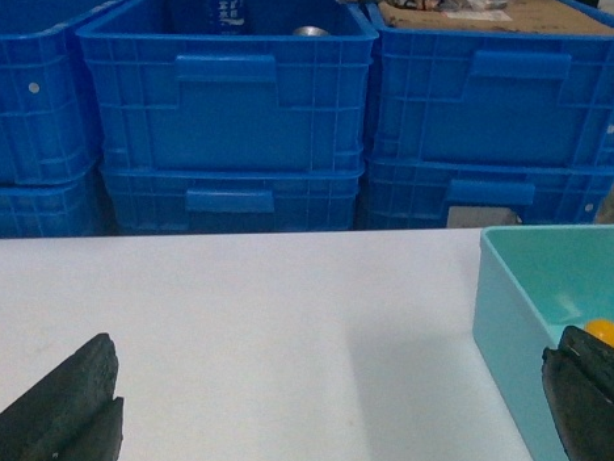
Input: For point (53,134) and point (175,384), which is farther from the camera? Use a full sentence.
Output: Comparing point (175,384) and point (53,134), the more distant object is point (53,134).
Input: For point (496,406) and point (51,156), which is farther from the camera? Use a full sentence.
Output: Comparing point (51,156) and point (496,406), the more distant object is point (51,156).
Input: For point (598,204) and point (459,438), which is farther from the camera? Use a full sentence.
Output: Comparing point (459,438) and point (598,204), the more distant object is point (598,204).
